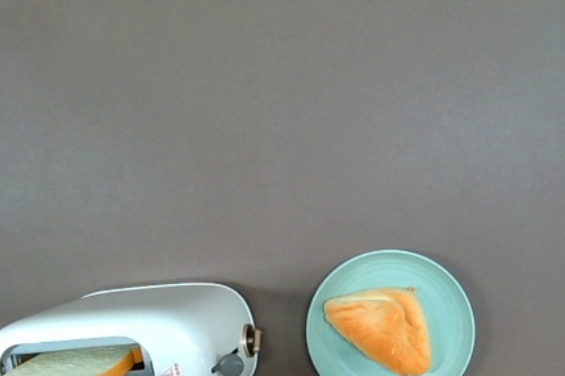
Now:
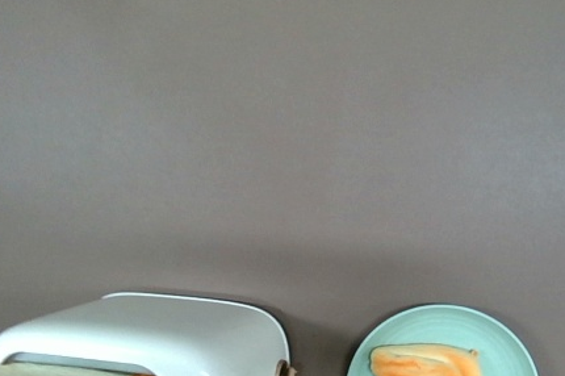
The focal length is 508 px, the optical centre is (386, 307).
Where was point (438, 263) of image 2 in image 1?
[367, 218]
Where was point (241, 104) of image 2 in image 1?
[172, 107]
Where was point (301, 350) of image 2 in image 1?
[263, 315]
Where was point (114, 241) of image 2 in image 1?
[80, 247]
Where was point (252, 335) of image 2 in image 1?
[216, 303]
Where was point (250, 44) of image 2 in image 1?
[171, 52]
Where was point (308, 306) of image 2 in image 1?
[262, 275]
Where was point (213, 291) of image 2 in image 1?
[176, 276]
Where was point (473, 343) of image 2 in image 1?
[410, 282]
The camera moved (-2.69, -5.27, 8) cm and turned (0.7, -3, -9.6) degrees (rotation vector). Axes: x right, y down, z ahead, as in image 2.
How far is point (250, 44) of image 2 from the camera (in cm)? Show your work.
Match in image 1: (171, 52)
Lens distortion: small
Without the rotation = (171, 52) rotated by (-0.7, 3, 9.6) degrees = (246, 35)
Disparity in y = 35 - 44 = -9 px, too small to triangulate
Depth by eye ≈ 49.9 cm
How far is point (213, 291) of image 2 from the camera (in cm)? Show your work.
Match in image 1: (176, 276)
Lens distortion: small
Without the rotation = (176, 276) rotated by (-0.7, 3, 9.6) degrees = (214, 251)
Disparity in y = 251 - 291 = -40 px
Pixels from centre = 251 - 307 = -56 px
Depth = (focal length × move down - pixels from centre × move ahead) / disparity = (508 × (-5.27) - (-56) × 8) / (-40) = (-2677.16 - (-448)) / (-40) = -2229.16 / (-40) = 55.7 cm
